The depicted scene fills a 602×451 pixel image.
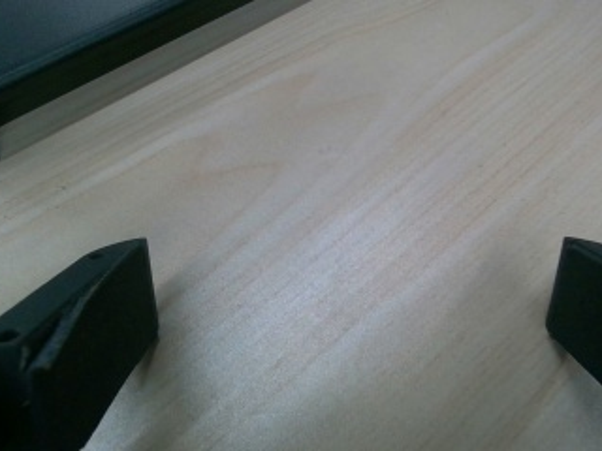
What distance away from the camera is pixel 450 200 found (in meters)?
0.13

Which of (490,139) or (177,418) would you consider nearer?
(177,418)

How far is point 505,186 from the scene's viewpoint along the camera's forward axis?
13.3 cm

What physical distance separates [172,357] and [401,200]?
0.270 feet

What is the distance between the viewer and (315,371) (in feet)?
0.30

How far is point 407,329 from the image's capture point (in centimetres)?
11.1

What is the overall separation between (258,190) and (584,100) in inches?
4.99

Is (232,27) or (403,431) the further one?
(232,27)

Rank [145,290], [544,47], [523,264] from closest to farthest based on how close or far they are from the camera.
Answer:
[145,290]
[523,264]
[544,47]

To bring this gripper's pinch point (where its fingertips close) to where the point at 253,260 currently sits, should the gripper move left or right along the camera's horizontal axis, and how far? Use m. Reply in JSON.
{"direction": "left", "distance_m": 0.027}

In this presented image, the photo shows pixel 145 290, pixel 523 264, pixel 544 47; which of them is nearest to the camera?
pixel 145 290

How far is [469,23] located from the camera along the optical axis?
0.17 metres

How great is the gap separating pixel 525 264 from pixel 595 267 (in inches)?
1.77

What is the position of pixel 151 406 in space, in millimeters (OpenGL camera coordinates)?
(-31, -38, -86)

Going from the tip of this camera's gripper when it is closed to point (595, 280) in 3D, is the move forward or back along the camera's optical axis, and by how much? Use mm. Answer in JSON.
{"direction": "back", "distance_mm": 37}

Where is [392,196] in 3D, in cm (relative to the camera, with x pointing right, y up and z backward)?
(3.0, 0.9, -13.2)

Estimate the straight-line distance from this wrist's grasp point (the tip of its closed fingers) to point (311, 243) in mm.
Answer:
15

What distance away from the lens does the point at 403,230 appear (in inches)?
4.96

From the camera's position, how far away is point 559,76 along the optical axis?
0.514ft

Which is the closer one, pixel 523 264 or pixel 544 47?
pixel 523 264

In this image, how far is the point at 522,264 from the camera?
0.390ft

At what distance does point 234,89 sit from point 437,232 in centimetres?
9.2

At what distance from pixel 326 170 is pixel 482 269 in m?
0.06

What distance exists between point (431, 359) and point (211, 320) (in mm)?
58

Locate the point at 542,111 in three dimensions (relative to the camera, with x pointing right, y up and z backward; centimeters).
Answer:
(8.9, 4.2, -14.8)

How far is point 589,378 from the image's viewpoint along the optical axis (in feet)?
0.29

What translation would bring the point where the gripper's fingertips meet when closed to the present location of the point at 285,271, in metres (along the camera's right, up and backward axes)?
(-0.017, -0.006, -0.007)
